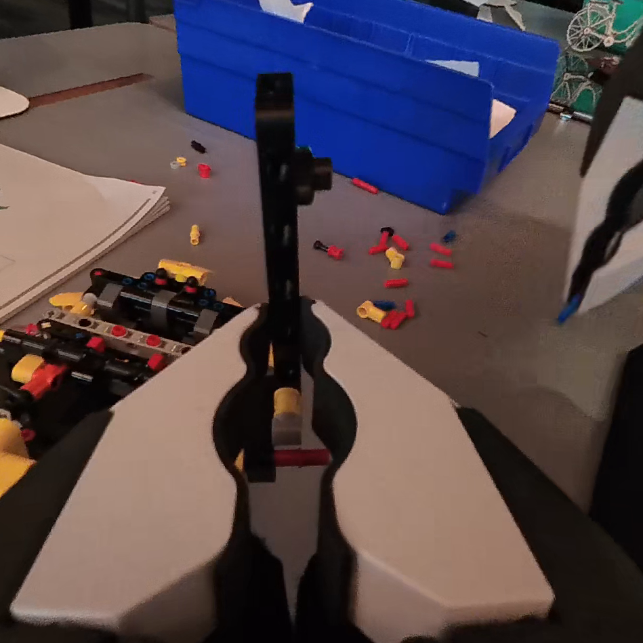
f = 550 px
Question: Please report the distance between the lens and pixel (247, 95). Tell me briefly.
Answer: In camera coordinates, pixel (247, 95) has a depth of 47.5 cm.

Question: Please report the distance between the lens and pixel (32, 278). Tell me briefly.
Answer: In camera coordinates, pixel (32, 278) has a depth of 29.1 cm.

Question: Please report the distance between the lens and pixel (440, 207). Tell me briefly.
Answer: In camera coordinates, pixel (440, 207) has a depth of 43.9 cm.

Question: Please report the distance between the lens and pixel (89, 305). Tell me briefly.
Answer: In camera coordinates, pixel (89, 305) has a depth of 24.8 cm.

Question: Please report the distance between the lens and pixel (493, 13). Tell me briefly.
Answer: In camera coordinates, pixel (493, 13) has a depth of 129.7 cm.

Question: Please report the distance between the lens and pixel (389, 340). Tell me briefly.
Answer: In camera coordinates, pixel (389, 340) has a depth of 30.8 cm.

